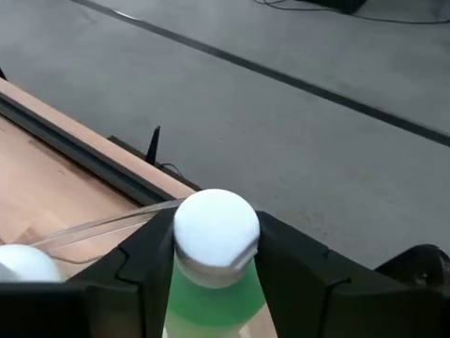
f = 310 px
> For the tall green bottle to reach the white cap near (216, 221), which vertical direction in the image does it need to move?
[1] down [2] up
[2] up
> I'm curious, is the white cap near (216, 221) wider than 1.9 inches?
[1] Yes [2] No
[2] No
